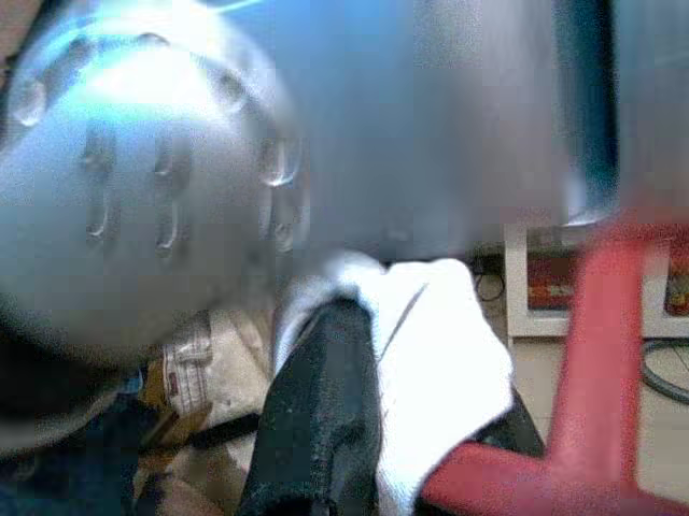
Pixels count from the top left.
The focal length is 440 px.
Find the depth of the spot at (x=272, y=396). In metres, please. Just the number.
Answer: 0.072
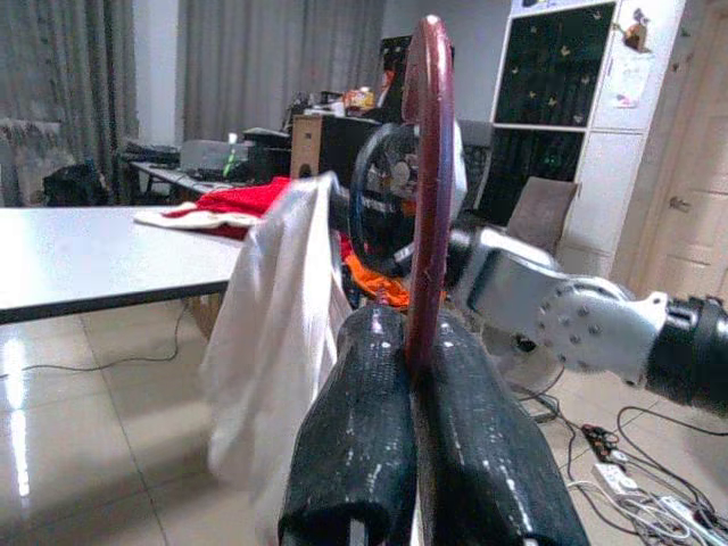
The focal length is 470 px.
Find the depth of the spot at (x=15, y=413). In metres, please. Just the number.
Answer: 1.344
